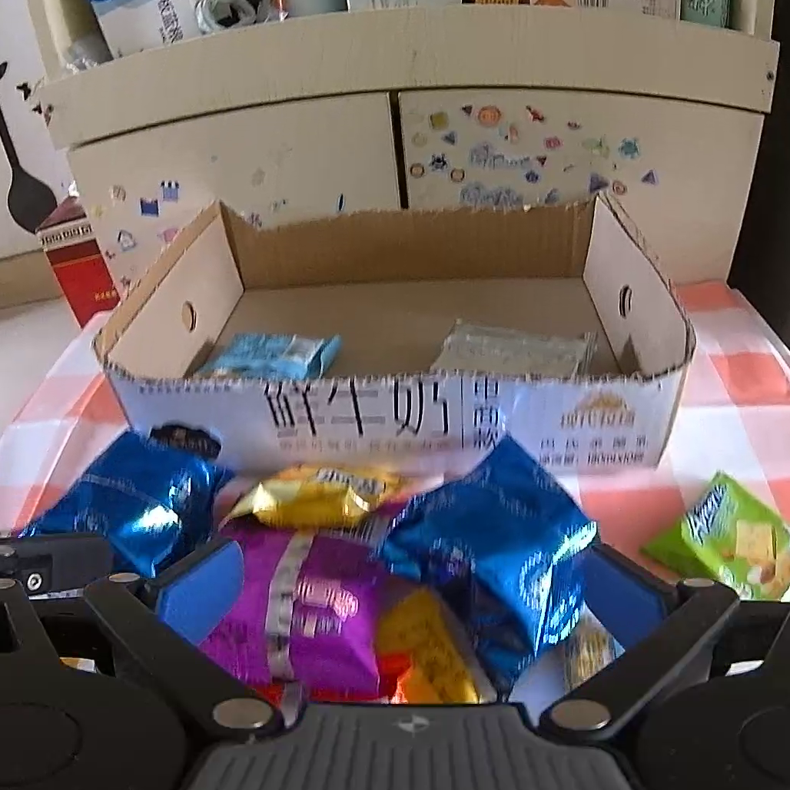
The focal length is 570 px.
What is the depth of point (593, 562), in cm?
12.3
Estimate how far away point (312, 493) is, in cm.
23.7
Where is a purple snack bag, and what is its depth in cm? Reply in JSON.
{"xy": [303, 619], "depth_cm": 19.6}
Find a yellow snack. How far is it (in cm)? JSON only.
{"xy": [303, 498], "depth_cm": 23.7}
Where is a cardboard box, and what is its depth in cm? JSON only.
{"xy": [388, 283], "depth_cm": 42.5}
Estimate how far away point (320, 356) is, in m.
0.33
